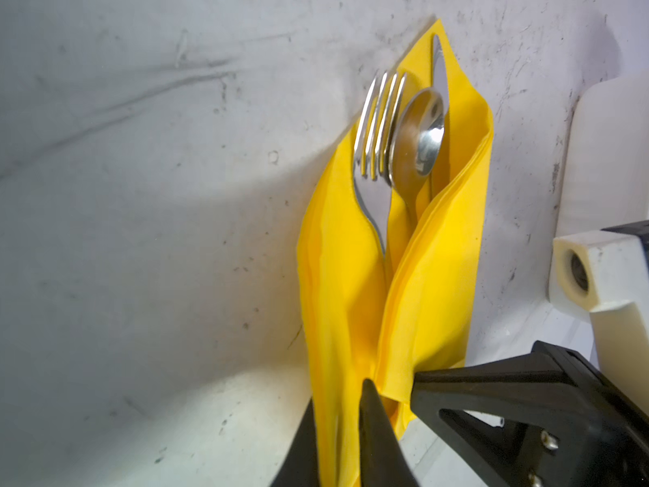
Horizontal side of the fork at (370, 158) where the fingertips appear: left
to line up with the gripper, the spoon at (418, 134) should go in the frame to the left.
